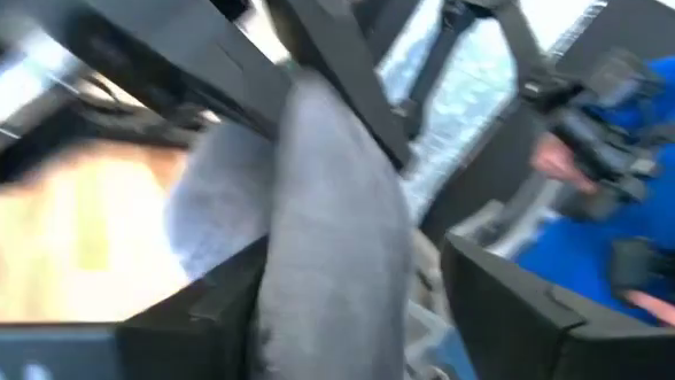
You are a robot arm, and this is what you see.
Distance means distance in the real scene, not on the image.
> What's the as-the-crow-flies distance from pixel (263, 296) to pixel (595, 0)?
about 234.6 centimeters
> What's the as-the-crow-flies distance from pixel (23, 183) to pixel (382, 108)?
about 12.3 centimeters
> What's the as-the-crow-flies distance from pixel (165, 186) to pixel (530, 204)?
about 122.5 centimeters
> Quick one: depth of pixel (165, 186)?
about 48.3 centimeters
